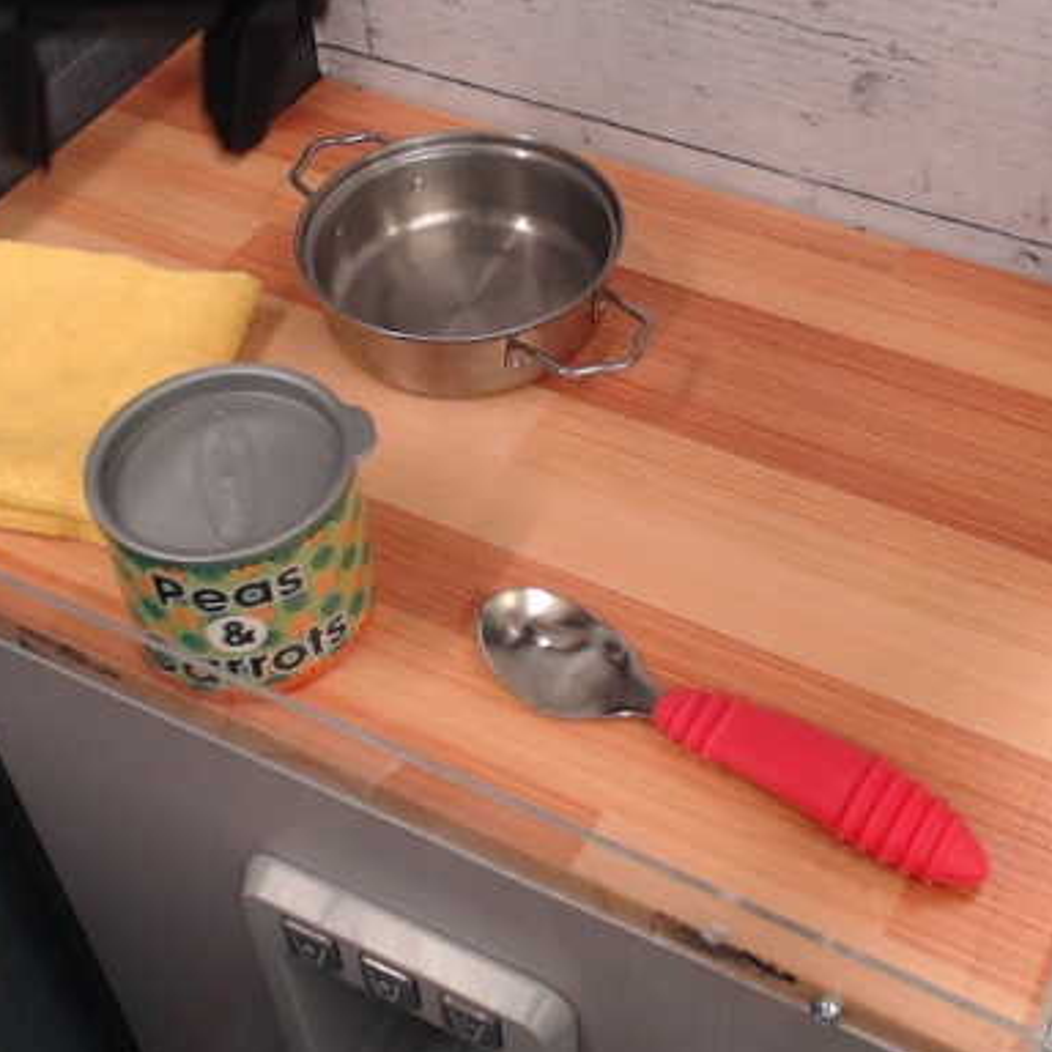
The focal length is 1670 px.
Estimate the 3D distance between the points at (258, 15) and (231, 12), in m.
0.011
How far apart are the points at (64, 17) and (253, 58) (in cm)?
4.7
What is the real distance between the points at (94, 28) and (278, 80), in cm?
4.8
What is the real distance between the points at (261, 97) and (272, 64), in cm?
1.1
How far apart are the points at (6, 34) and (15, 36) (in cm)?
0.2
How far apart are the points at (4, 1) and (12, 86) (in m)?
0.021
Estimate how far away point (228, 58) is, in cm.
44.2
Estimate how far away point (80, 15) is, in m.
0.413
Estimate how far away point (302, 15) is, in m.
0.438
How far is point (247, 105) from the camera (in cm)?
44.2
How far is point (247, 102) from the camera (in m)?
0.442
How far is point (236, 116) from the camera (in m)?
0.444
